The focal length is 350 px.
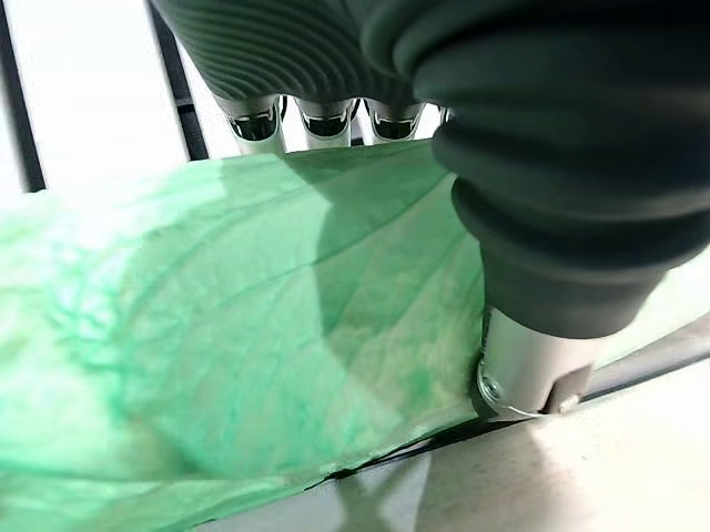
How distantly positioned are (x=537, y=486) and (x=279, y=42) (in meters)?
0.107

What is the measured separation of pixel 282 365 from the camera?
0.091 meters

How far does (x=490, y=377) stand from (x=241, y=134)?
0.324 ft

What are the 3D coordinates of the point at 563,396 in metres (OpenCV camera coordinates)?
(0.047, 0.026, 0.083)

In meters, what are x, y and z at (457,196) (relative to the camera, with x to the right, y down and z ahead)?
(0.019, -0.018, 0.070)

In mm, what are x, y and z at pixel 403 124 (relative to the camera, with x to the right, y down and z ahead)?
(13, -52, 111)

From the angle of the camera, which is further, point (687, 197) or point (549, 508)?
point (549, 508)

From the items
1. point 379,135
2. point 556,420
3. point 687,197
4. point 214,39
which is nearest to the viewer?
point 687,197

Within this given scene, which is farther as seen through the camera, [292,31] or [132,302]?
[132,302]

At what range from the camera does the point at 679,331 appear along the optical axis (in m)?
0.109

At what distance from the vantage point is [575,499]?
0.074 metres

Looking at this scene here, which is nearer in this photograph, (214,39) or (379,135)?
(214,39)

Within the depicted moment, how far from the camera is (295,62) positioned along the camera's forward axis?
0.234 feet

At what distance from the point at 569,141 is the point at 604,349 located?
0.087 metres

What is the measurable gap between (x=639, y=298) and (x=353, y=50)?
0.224ft

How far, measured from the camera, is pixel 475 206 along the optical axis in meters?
0.065

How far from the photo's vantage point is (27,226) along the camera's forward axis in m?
0.109

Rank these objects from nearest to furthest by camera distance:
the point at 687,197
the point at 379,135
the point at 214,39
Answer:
1. the point at 687,197
2. the point at 214,39
3. the point at 379,135

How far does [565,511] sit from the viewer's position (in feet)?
0.234

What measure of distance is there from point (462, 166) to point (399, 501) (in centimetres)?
7.7

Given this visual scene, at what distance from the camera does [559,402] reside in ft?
0.277

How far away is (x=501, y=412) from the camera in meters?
0.091

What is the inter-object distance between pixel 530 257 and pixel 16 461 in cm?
13.0
